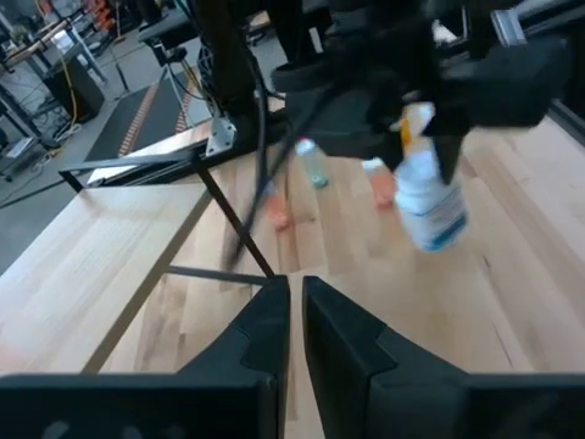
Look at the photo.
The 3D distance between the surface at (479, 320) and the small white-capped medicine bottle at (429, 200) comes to 10.1 cm.
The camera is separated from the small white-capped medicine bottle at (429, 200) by 33.6 cm.
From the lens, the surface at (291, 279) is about 42.5 cm away.
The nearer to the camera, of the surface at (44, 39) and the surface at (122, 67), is the surface at (44, 39).
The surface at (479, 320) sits 31.7 cm from the camera.
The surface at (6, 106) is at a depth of 357.7 cm.
